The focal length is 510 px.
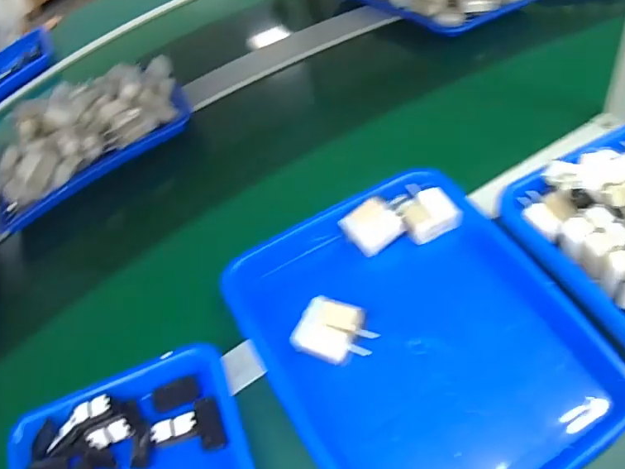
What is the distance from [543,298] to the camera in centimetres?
40.3

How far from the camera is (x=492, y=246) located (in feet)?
1.480

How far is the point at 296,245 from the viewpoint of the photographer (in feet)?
1.615

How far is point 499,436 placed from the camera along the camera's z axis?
0.354 meters

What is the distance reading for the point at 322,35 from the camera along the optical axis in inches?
32.39

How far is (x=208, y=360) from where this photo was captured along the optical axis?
42.9 cm
